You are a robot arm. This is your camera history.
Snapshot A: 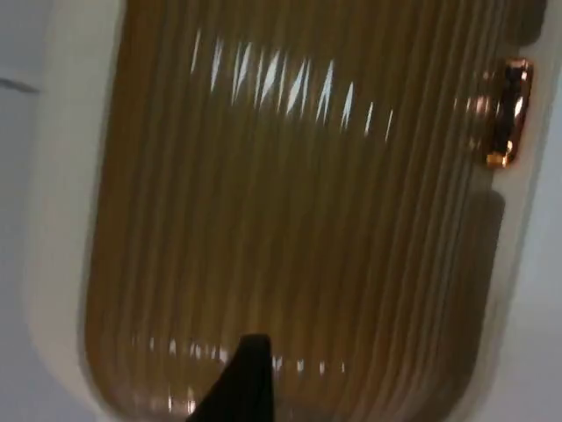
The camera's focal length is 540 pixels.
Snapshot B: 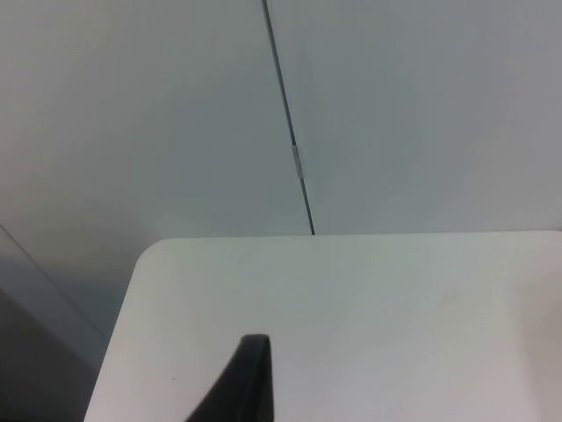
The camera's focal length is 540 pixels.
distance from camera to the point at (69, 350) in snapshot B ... 97.1 centimetres
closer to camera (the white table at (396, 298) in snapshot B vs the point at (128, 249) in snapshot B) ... the white table at (396, 298) in snapshot B
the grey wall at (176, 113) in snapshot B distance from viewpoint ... 51.3 centimetres
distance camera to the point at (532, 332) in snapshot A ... 34.5 centimetres
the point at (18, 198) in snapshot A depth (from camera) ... 47.1 centimetres
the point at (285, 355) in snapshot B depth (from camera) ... 54.0 centimetres
